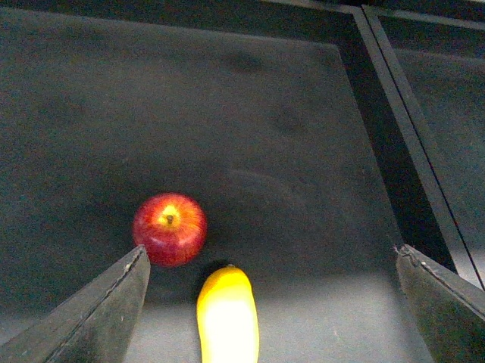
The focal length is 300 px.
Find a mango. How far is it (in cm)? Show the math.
Position in the image: (228, 318)
Opposite edges: (196, 318), (256, 312)
Apparent span = sqrt((256 - 196)**2 + (318 - 312)**2) = 60 px
Real span ~ 5.9 cm
Depth = focal length * real span / apparent span = 300 * 5.9 / 60 = 29.5 cm
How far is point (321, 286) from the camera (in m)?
0.37
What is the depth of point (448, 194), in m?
0.40
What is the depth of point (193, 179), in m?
0.41
